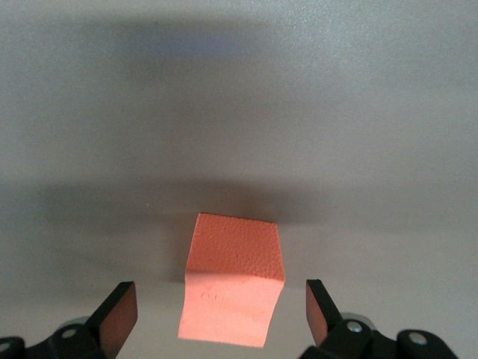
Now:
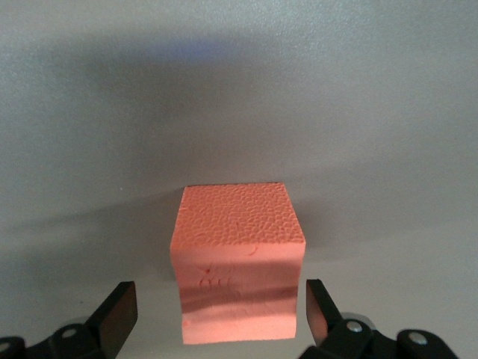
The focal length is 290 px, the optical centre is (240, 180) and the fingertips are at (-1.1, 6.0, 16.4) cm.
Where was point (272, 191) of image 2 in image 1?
[267, 231]
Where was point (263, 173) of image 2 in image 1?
[262, 214]
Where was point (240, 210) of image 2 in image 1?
[240, 244]
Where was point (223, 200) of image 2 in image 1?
[228, 232]
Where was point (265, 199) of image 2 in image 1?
[260, 237]
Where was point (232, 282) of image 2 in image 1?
[225, 299]
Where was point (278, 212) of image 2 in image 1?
[268, 250]
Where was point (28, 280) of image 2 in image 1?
[51, 262]
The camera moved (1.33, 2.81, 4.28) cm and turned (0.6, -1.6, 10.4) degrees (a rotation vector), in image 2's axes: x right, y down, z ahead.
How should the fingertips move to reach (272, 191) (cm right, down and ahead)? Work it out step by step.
Match in image 1: (267, 231)
Lens distortion: small
With the camera's turn undone = (267, 231) rotated by (-0.6, 1.6, -10.4) degrees = (284, 228)
Disparity in y = 228 − 191 = 37 px
Pixels from centre = 228 − 180 = 48 px
Depth = (focal length × move down − pixels from centre × move ahead) ÷ disparity = (290 × 2.81 − 48 × 4.28) ÷ 37 = (814.9 − 205.44) ÷ 37 = 609.46 ÷ 37 = 16.5 cm
Right of the camera = (x − centre x) × depth ÷ focal length = (272 − 240) × 16.5 ÷ 290 = 1.8 cm
Down from the camera = (y − centre y) × depth ÷ focal length = (191 − 180) × 16.5 ÷ 290 = 0.6 cm
Offset = (right, down, depth) − fingertips = (1.8, 0.6, 16.5) − (-1.1, 6.0, 16.4) = (2.9, -5.4, 0.1) cm
Between the fingers? no
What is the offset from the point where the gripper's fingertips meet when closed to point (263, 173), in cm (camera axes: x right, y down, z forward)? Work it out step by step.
Match in image 1: (262, 214)
Lens distortion: small
With the camera's turn undone = (262, 214) rotated by (-0.6, 1.6, -10.4) degrees = (276, 212)
Disparity in y = 212 − 173 = 39 px
Pixels from centre = 212 − 180 = 32 px
Depth = (focal length × move down − pixels from centre × move ahead) ÷ disparity = (290 × 2.81 − 32 × 4.28) ÷ 39 = (814.9 − 136.96) ÷ 39 = 677.94 ÷ 39 = 17.4 cm
Right of the camera = (x − centre x) × depth ÷ focal length = (263 − 240) × 17.4 ÷ 290 = 1.4 cm
Down from the camera = (y − centre y) × depth ÷ focal length = (173 − 180) × 17.4 ÷ 290 = -0.4 cm
Offset = (right, down, depth) − fingertips = (1.4, -0.4, 17.4) − (-1.1, 6.0, 16.4) = (2.5, -6.4, 1.0) cm
Between the fingers? no
